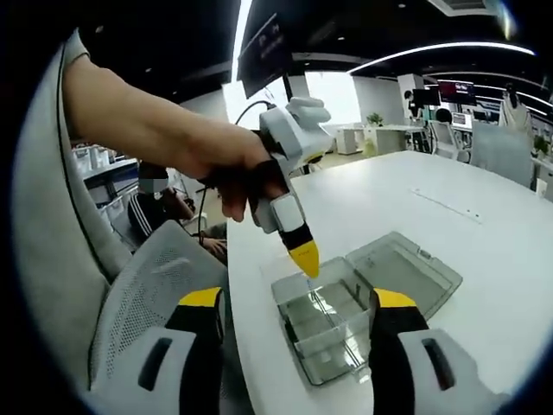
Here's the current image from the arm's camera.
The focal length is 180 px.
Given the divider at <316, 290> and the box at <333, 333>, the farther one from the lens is the divider.
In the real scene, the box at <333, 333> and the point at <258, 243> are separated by 30.3 centimeters, point to point.
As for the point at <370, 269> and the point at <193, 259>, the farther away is the point at <193, 259>.
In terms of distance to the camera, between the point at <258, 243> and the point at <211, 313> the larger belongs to the point at <258, 243>.
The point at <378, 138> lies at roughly 341.0 centimeters from the camera.
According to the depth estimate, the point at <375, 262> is 26.1 centimeters from the camera.
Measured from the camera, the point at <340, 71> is 386.8 centimeters away.
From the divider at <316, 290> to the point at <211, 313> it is 22.7 centimeters.
